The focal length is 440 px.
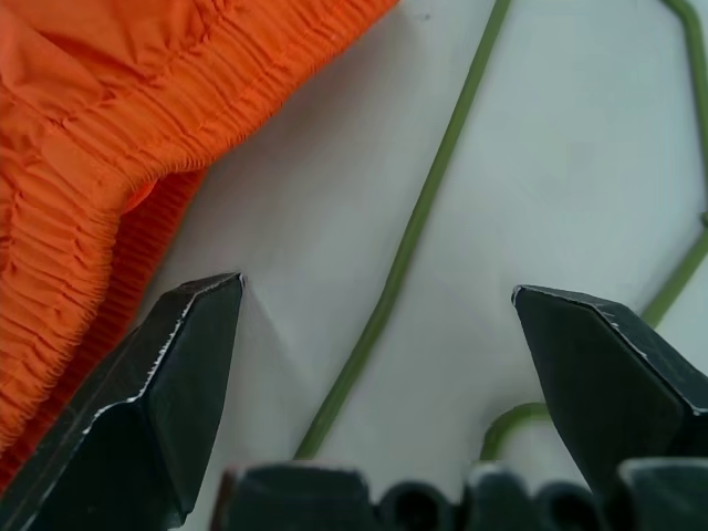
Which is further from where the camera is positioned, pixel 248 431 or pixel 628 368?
pixel 248 431

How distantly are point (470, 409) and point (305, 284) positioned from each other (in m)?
0.05

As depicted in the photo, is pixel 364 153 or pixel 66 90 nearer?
pixel 66 90

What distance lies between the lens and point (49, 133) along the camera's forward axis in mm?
84

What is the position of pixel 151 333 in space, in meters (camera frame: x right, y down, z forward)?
(-0.031, 0.011, 0.067)

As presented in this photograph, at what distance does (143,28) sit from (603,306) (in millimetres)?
105

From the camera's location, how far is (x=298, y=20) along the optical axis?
3.72 inches

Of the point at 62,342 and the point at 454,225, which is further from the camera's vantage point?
the point at 454,225

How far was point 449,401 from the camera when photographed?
0.349 ft

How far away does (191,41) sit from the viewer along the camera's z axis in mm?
90

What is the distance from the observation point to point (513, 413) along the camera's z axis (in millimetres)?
107

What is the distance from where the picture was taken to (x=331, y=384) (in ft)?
0.35

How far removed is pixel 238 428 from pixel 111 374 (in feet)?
0.16

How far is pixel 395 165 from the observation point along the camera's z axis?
0.12 meters

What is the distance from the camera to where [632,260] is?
0.388 ft

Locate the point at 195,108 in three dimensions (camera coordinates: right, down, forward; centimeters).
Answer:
(-3.1, -3.1, 8.7)

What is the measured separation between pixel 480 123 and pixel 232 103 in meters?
0.07

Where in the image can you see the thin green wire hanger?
(412, 233)
